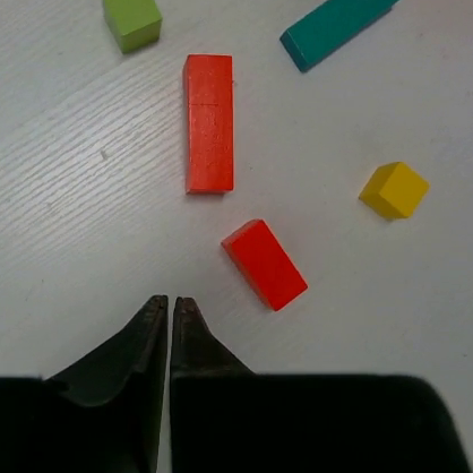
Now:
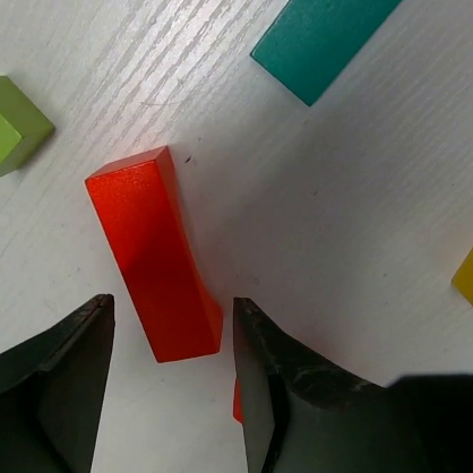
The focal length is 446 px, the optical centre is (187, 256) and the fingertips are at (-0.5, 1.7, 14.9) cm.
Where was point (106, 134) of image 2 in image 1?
[188, 47]
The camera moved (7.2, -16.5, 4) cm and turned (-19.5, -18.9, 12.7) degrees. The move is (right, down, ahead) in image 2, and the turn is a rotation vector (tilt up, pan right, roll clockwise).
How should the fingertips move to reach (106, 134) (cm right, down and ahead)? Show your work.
In image 1: (188, 47)
Lens distortion: small
Corrected for the turn = (188, 47) rotated by (19.5, 18.9, -12.7) degrees = (279, -213)
Disparity in y = -213 - 134 = -347 px
Pixels from centre = -213 - 256 = -469 px
Depth = (focal length × move down - pixels from centre × move ahead) / disparity = (446 × (-16.5) - (-469) × 4) / (-347) = (-7359 - (-1876)) / (-347) = -5483 / (-347) = 15.8 cm
Right of the camera = (x - centre x) × depth / focal length = (106 - 187) × 15.8 / 446 = -2.9 cm
Down from the camera = (y - centre y) × depth / focal length = (134 - 256) × 15.8 / 446 = -4.3 cm
Offset = (right, down, depth) - fingertips = (-2.9, -4.3, 15.8) - (-0.5, 1.7, 14.9) = (-2.4, -6.0, 0.9) cm
Between the fingers? no
